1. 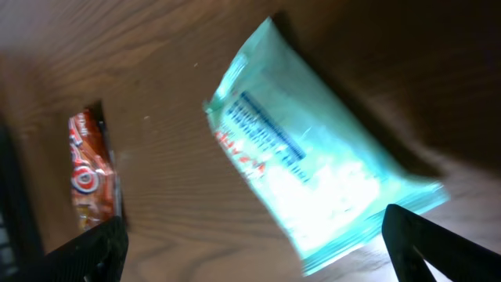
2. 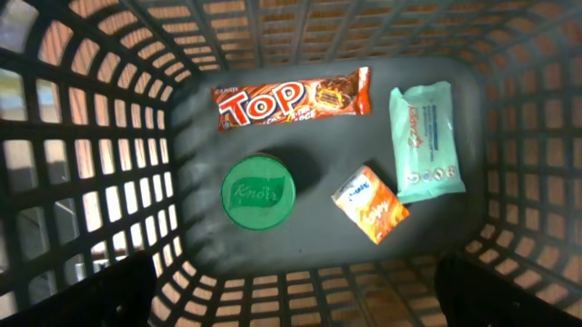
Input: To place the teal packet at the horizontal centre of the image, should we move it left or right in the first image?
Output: Left
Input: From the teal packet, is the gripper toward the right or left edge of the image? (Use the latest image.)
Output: Left
